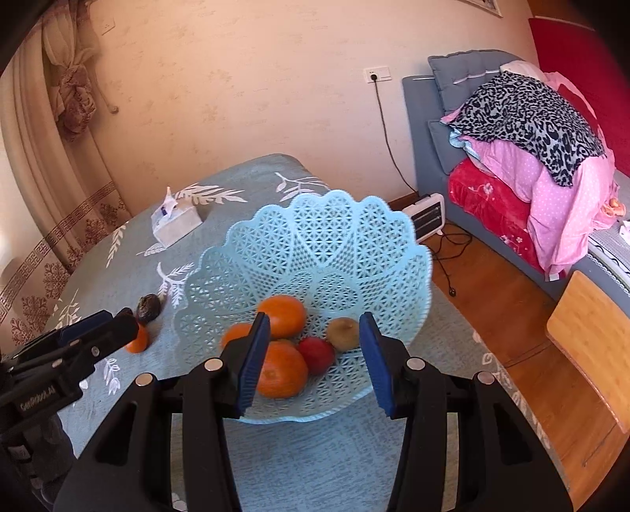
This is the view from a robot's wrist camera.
> depth from camera for the kiwi located at <343, 334>
In mm, please.
167 millimeters or so.
> white heater visible?
Yes.
> Is there a red fruit in this image?
Yes.
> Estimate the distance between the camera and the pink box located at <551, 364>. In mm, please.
There isn't a pink box in this view.
